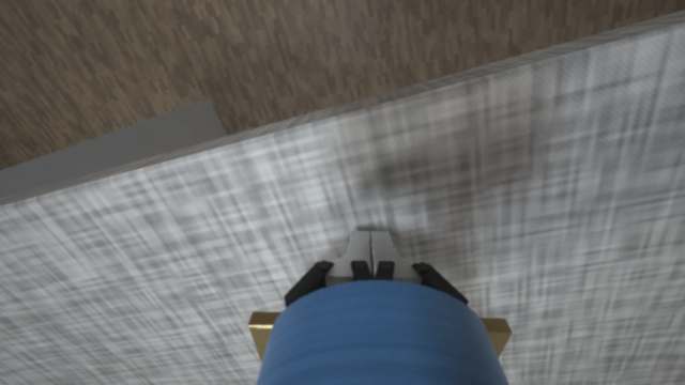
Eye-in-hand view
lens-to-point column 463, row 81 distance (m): 0.113
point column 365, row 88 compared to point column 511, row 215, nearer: point column 511, row 215
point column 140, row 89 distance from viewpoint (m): 0.735
